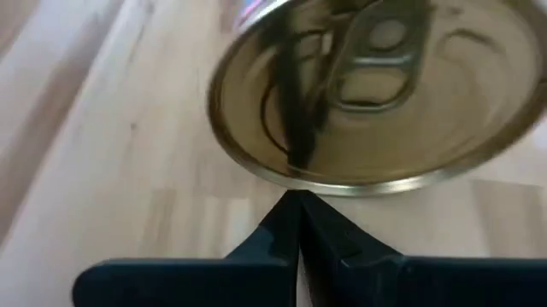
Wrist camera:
<question>Distance from pixel (274, 226) to pixel (113, 52) (mm)? Number only.</question>
<answer>132</answer>
<question>Would pixel (113, 52) be more than 200 mm from the camera in this shot? True or false?</question>
<answer>False</answer>
<question>How much extra depth does pixel (140, 16) have over pixel (103, 159) (mm)? Number only.</question>
<answer>39</answer>
<question>Which is farther away in this picture, pixel (274, 226) or pixel (62, 58)?</question>
<answer>pixel (62, 58)</answer>
<question>How far from the camera would you say pixel (464, 197) is (mm)? Number only.</question>
<answer>119</answer>
